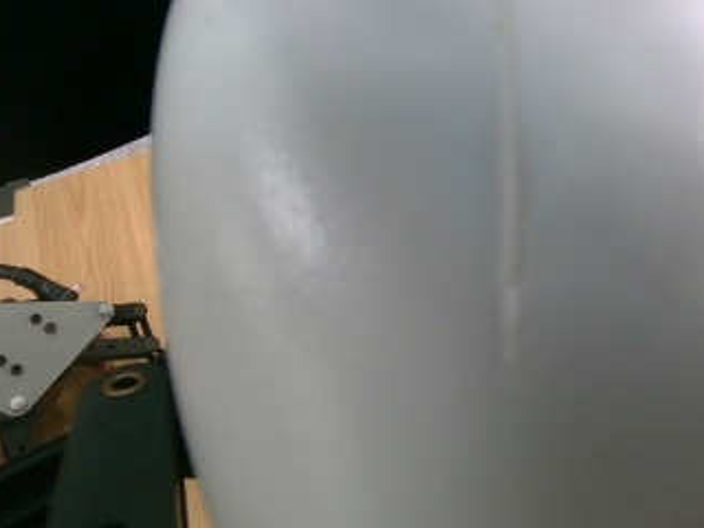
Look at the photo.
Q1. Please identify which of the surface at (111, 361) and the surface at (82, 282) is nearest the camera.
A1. the surface at (111, 361)

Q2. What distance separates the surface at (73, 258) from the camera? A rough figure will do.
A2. approximately 40 centimeters

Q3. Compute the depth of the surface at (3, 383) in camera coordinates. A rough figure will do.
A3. approximately 19 centimeters

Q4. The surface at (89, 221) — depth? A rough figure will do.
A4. approximately 43 centimeters

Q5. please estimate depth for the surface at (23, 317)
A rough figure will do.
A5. approximately 20 centimeters

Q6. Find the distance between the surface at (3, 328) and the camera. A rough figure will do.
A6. approximately 20 centimeters

